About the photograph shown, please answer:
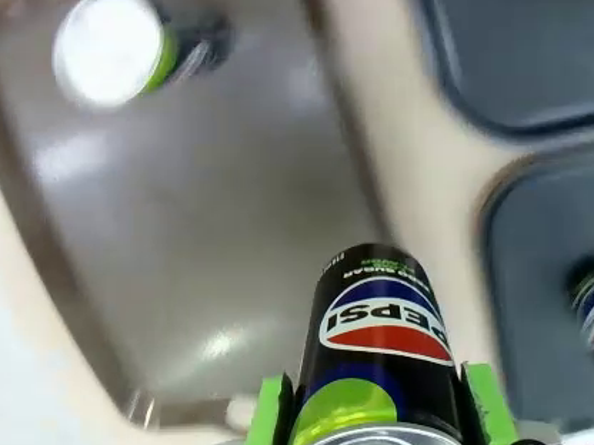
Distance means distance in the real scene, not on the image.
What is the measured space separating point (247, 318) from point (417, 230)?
0.147 m

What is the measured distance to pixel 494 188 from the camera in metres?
0.324

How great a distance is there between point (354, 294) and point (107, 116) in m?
0.264

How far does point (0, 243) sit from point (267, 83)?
11.19 inches

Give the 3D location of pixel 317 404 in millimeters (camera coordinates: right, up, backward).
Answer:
(4, -42, -115)

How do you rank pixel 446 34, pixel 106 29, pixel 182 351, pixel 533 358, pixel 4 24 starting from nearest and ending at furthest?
pixel 106 29
pixel 446 34
pixel 4 24
pixel 533 358
pixel 182 351

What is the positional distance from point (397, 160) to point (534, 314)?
6.24 inches

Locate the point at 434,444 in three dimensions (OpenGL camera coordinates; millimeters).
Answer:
(28, -47, -100)

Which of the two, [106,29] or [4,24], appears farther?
[4,24]

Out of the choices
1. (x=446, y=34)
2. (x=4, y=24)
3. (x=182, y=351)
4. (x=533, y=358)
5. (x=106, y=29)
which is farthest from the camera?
(x=182, y=351)

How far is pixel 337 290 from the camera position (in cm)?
16.6

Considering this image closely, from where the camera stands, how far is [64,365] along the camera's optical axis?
462 millimetres

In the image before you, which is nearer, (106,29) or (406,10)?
(106,29)

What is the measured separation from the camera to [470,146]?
0.318 metres

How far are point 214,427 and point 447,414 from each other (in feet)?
1.164

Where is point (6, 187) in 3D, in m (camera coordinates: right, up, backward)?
(-0.230, 0.029, -0.365)

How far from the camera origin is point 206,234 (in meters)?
0.371

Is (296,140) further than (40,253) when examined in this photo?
No

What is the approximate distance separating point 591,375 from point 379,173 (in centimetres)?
25.1

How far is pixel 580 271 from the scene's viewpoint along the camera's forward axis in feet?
1.065

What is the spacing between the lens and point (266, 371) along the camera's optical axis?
41.3cm

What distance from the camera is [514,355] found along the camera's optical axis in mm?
371

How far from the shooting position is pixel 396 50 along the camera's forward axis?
0.304m
